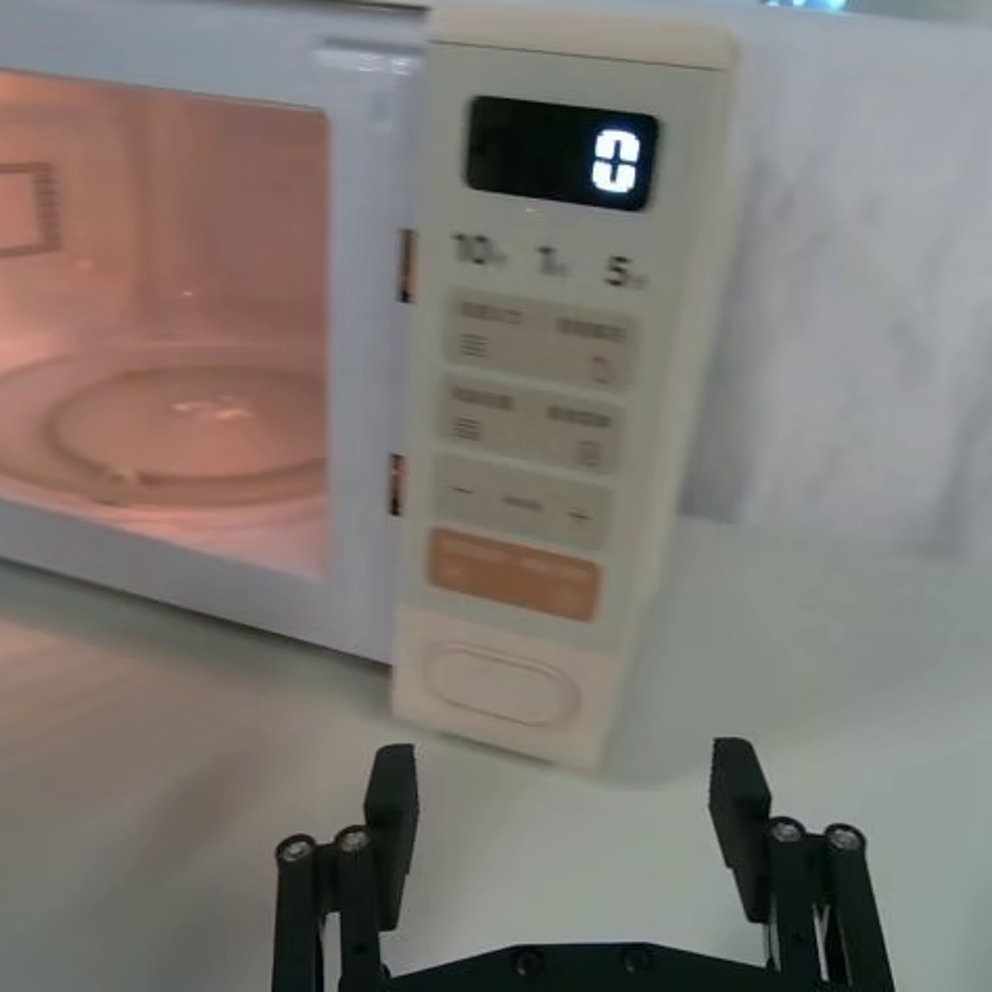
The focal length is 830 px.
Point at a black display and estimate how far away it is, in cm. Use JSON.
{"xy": [529, 147], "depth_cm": 21.9}
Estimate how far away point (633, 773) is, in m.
0.320
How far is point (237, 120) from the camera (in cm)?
55.9
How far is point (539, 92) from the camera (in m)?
0.214
